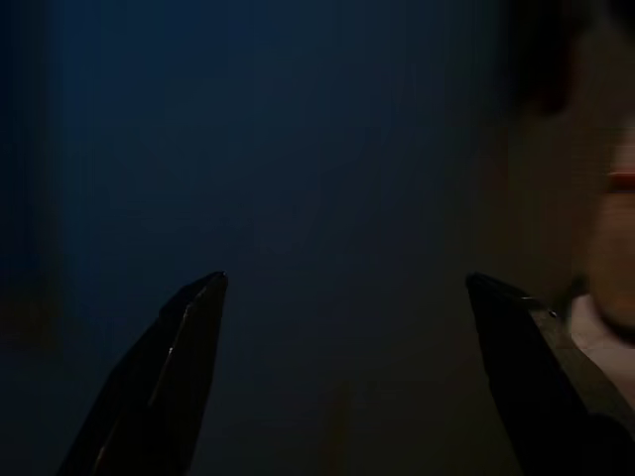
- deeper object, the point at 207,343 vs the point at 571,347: the point at 207,343
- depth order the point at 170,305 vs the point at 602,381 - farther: the point at 170,305
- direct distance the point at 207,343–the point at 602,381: 8 centimeters
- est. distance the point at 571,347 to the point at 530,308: 1 centimeter
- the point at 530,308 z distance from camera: 8 centimeters
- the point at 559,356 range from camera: 7 centimeters
